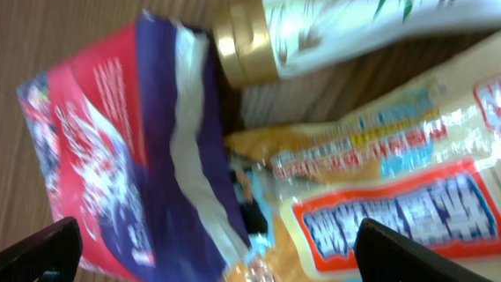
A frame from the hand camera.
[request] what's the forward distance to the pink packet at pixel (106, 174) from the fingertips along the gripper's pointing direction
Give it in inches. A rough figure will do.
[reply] Around 2 inches forward.
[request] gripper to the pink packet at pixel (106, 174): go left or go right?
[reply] Confirmed: left.
